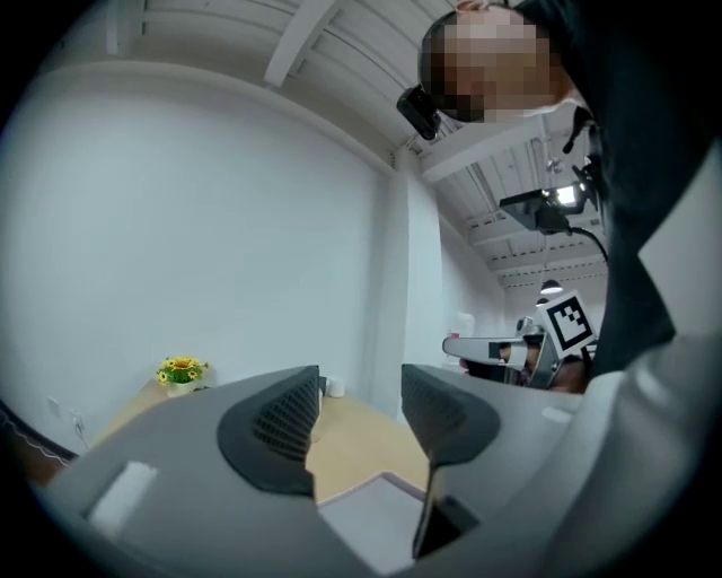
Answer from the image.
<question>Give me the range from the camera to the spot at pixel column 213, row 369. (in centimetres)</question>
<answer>58.7 centimetres.</answer>
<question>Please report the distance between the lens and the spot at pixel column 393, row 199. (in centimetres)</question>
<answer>146.8 centimetres.</answer>
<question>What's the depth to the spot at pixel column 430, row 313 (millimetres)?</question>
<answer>1314 millimetres.</answer>
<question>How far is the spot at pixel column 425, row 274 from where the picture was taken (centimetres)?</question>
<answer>133.8 centimetres.</answer>
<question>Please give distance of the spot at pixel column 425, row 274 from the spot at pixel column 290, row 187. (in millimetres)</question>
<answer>1166 millimetres.</answer>
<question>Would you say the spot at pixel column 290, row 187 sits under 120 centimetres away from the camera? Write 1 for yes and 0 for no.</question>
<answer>1</answer>
